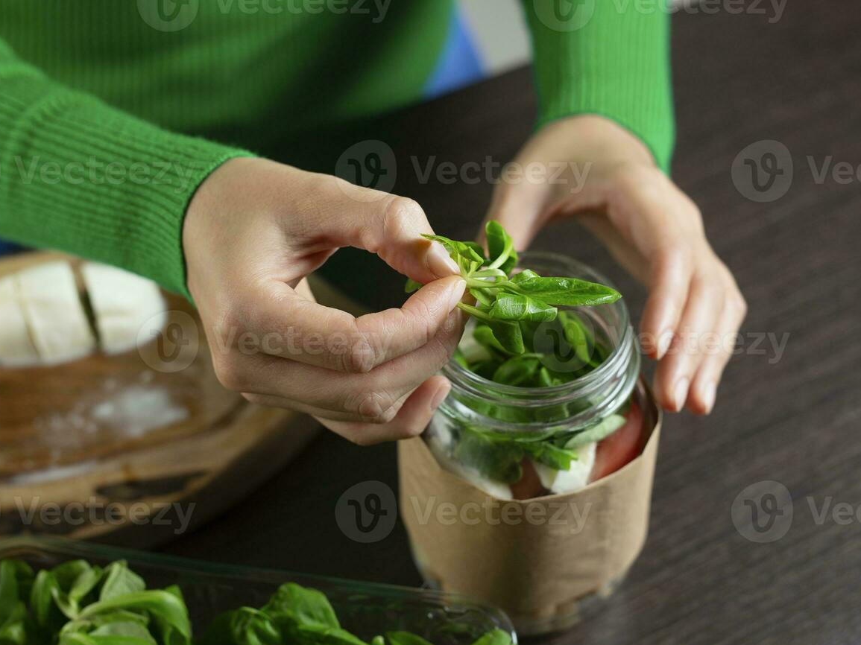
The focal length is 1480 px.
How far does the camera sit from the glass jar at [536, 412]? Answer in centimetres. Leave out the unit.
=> 53.2
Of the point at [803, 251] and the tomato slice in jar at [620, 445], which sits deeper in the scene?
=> point at [803, 251]
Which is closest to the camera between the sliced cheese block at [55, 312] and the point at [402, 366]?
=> point at [402, 366]
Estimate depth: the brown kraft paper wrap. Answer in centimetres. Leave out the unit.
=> 55.8
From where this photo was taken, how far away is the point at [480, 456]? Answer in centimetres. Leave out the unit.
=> 54.7
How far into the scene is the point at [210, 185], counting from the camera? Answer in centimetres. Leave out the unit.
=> 57.0
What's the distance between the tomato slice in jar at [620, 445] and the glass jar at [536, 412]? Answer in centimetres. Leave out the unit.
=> 4.4
